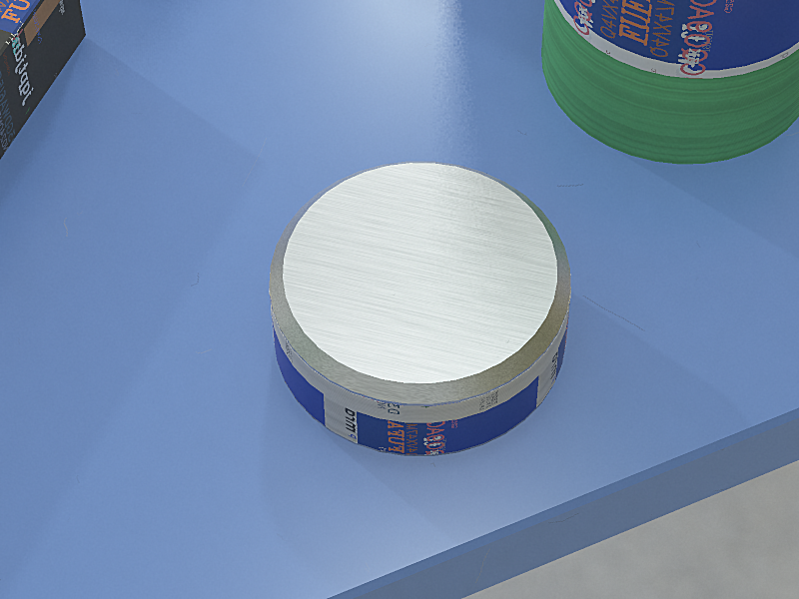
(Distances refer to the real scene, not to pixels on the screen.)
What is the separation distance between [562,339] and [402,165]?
0.070 m

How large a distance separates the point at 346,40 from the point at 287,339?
0.471 ft

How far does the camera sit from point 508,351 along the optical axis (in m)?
0.592

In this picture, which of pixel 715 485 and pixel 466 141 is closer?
pixel 715 485

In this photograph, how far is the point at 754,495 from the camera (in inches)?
61.29

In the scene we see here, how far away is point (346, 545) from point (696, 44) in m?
0.177

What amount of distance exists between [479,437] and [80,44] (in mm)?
201

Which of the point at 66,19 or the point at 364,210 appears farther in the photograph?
the point at 66,19

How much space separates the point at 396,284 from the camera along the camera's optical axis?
0.606 meters

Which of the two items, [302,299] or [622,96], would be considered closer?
[302,299]

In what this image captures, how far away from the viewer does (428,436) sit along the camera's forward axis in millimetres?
600

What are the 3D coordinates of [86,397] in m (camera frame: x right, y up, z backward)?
(-0.090, -0.028, -0.626)

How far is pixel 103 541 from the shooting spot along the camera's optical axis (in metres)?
0.598

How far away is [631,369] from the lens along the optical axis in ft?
2.069

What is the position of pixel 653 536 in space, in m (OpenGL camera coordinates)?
(0.180, -0.168, -1.538)

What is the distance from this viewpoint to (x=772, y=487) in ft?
5.120

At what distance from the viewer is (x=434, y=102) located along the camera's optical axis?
27.20 inches

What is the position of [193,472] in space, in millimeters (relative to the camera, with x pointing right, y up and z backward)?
(-58, -49, -611)

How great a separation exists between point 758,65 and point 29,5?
221 mm

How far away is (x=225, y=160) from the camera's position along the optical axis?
0.678 metres

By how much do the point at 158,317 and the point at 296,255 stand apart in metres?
0.055
